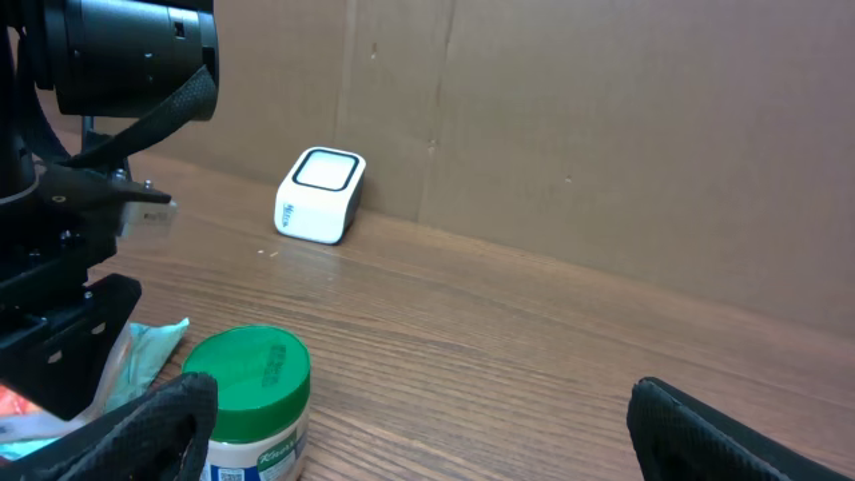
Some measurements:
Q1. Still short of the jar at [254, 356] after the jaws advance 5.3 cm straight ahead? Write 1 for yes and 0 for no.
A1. 1

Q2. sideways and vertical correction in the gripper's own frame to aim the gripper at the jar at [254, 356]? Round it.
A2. Shift 9 cm to the left and 9 cm down.

